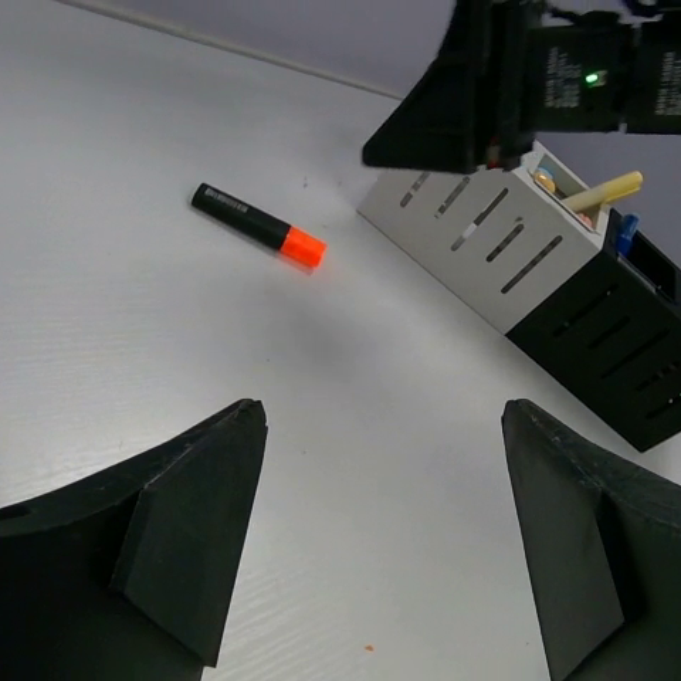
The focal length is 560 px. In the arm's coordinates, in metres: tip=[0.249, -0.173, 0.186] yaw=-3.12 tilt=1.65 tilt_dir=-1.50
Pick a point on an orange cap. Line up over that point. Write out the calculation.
Orange cap: at (301, 247)
Going straight down, the gripper lands at: (192, 611)
Error right in the image ≈ 0.009 m
Error up in the image ≈ 0.266 m
Image right, in the arm's axes = (cos(yaw), sin(yaw)) = (cos(-3.12), sin(-3.12)) = (-1.000, -0.022)
Image up, in the arm's axes = (-sin(yaw), cos(yaw)) = (0.022, -1.000)
Move = error right × image right + error up × image up = 0.009 × (-1.000, -0.022) + 0.266 × (0.022, -1.000) = (-0.003, -0.266) m
Target = tip + move = (0.249, -0.173) + (-0.003, -0.266) = (0.246, -0.439) m
Distance to move = √((-0.003)² + (-0.266)²) = 0.266 m
Already lined up (within 0.02 m)? 0.266 ≥ 0.02, so no
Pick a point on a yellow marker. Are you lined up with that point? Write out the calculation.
Yellow marker: at (624, 185)
Going straight down, the gripper lands at: (192, 611)
Error right in the image ≈ 0.250 m
Error up in the image ≈ 0.367 m
Image right, in the arm's axes = (cos(yaw), sin(yaw)) = (cos(-3.12), sin(-3.12)) = (-1.000, -0.022)
Image up, in the arm's axes = (-sin(yaw), cos(yaw)) = (0.022, -1.000)
Move = error right × image right + error up × image up = 0.250 × (-1.000, -0.022) + 0.367 × (0.022, -1.000) = (-0.242, -0.372) m
Target = tip + move = (0.249, -0.173) + (-0.242, -0.372) = (0.007, -0.545) m
Distance to move = √((-0.242)² + (-0.372)²) = 0.444 m
Lined up (within 0.02 m)? 0.444 ≥ 0.02, so no
